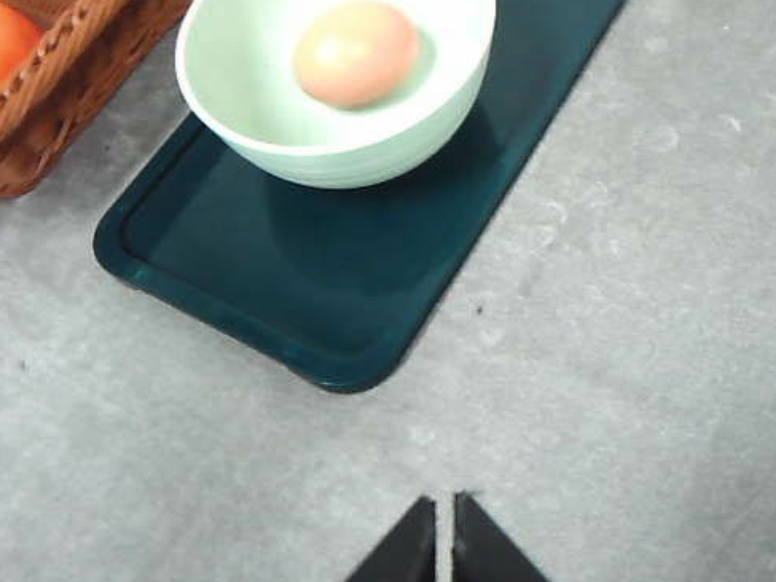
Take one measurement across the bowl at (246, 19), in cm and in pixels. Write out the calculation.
True size: about 12.4 cm
Endpoints: (177, 76), (482, 76)
Size in the image = 482 - 177 = 305 px
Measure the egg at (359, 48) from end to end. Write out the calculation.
True size: about 5.6 cm
Endpoints: (312, 96), (399, 9)
Size in the image = sqrt((399 - 312)^2 + (96 - 9)^2) = 123 px
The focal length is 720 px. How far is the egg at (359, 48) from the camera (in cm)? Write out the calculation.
Distance = focal length * true size / size in the image = 720 * 5.6 / 123 = 32.8 cm
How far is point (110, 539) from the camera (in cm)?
28.5
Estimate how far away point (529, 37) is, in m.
0.359
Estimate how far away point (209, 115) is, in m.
0.289
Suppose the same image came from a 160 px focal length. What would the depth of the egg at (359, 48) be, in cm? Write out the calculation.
Distance = focal length * true size / size in the image = 160 * 5.6 / 123 = 7.3 cm
